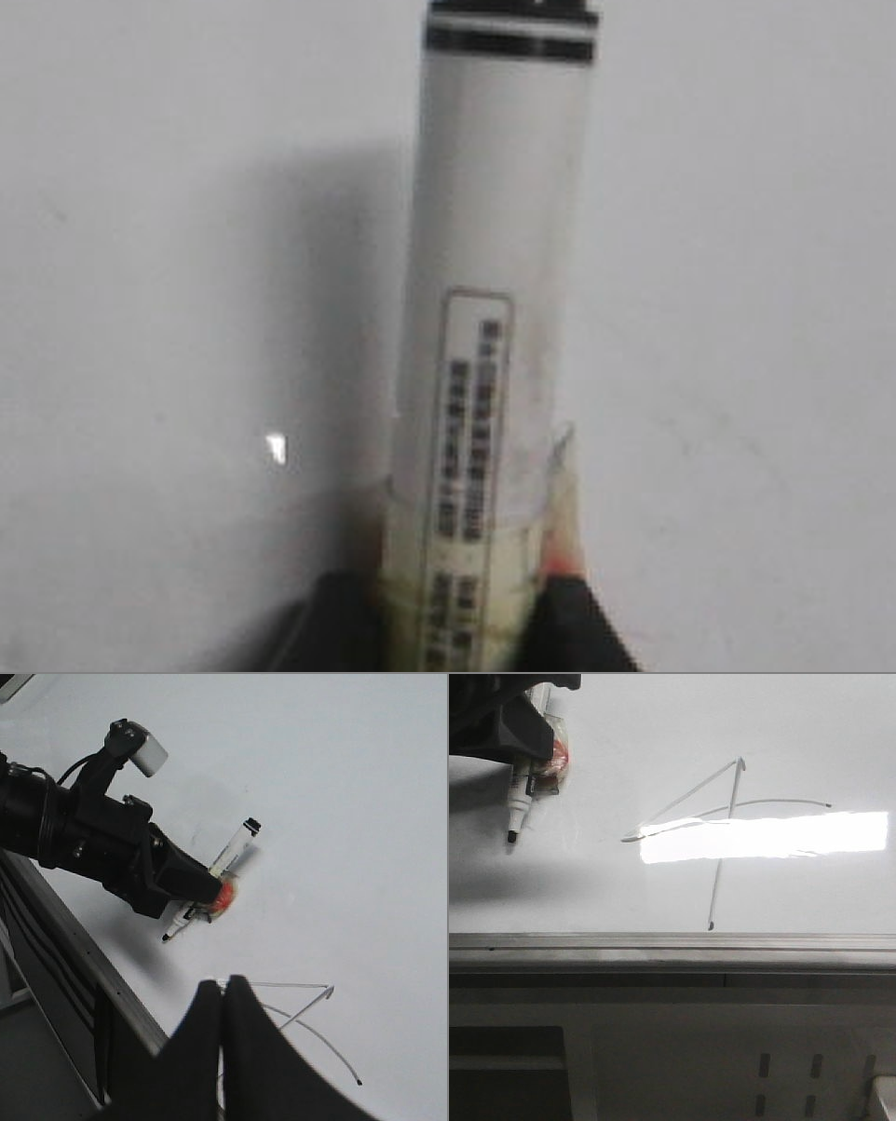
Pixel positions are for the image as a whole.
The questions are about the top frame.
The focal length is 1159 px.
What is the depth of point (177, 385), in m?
0.12
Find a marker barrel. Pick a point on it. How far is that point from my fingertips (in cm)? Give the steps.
Where the fingertips would meet: pixel (450, 662), depth ≈ 11.6 cm
Marker barrel: pixel (491, 404), depth ≈ 10.1 cm
Forward = object depth − fingertip depth = 10.1 − 11.6 = -1.5 cm
Right of the fingertips ≈ 0.4 cm
Down from the fingertips ≈ -2.7 cm
Distance = √(forward² + right² + down²) = √((-1.5)² + 0.4² + (-2.7)²) = 3.1 cm
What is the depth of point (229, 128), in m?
0.12
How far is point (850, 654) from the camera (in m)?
0.15
